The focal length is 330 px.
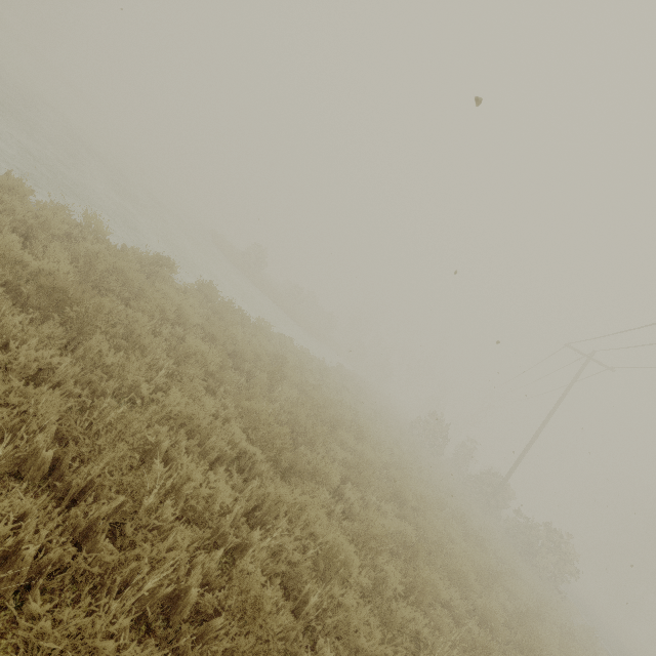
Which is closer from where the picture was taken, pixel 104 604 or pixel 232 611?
pixel 104 604

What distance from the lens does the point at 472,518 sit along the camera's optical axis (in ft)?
48.5

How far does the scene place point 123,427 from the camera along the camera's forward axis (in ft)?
10.6

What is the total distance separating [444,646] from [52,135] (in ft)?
66.1

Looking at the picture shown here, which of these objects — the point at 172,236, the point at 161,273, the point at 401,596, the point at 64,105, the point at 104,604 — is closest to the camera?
the point at 104,604

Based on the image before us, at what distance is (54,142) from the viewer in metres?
12.9

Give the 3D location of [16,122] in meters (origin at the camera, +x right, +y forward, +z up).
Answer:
(-10.50, 11.07, 6.94)

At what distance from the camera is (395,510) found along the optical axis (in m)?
7.99

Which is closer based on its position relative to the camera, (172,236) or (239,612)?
(239,612)

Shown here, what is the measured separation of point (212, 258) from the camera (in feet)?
70.3

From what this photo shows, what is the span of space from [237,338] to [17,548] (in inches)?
273

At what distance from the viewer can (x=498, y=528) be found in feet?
62.5

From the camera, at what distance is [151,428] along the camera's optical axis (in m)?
3.60

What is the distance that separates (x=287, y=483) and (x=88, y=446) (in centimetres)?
299

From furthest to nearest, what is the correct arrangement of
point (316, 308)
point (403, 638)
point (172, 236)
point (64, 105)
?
point (316, 308) → point (64, 105) → point (172, 236) → point (403, 638)

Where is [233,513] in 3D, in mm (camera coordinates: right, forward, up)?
(-1033, 3574, -2016)

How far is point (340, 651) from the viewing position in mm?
3152

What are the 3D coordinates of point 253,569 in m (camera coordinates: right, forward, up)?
(-0.71, 3.14, -2.31)

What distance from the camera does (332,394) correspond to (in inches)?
516

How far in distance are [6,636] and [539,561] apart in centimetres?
2079

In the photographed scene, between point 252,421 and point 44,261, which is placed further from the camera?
point 252,421
